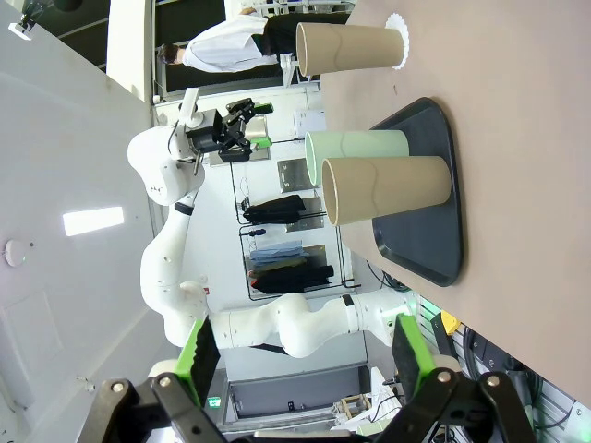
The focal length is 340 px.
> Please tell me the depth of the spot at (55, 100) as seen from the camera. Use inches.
80.8 inches
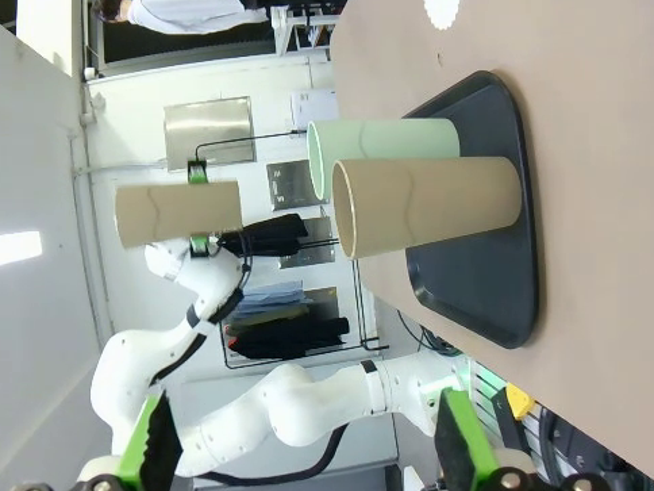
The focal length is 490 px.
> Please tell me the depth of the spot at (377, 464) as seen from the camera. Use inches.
179.0 inches
